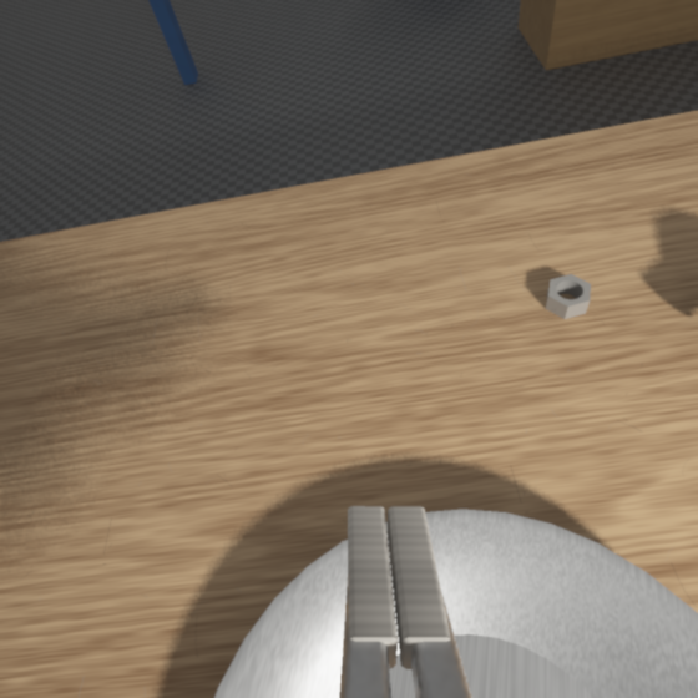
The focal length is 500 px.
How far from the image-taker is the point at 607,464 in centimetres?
20.7

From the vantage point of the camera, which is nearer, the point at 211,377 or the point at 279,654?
the point at 279,654

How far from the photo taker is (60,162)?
1673mm

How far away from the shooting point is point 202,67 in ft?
6.315

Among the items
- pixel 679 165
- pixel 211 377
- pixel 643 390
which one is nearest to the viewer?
pixel 643 390

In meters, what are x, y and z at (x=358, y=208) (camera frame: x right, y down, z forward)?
(0.006, -0.093, 0.330)

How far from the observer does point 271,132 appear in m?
1.562

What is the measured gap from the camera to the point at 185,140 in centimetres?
162.3

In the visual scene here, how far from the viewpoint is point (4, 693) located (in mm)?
194

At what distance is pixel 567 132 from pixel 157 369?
137.5 centimetres

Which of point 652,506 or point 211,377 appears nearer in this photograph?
point 652,506

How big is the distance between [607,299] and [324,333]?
0.487ft

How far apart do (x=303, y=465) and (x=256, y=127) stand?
159.0 cm

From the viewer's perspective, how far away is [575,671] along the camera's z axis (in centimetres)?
16.5

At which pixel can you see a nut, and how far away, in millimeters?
(571, 289), 258 millimeters

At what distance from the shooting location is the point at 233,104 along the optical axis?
171.2cm

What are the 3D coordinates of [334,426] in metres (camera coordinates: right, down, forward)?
(-0.007, 0.037, 0.238)

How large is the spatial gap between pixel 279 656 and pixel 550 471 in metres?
0.127
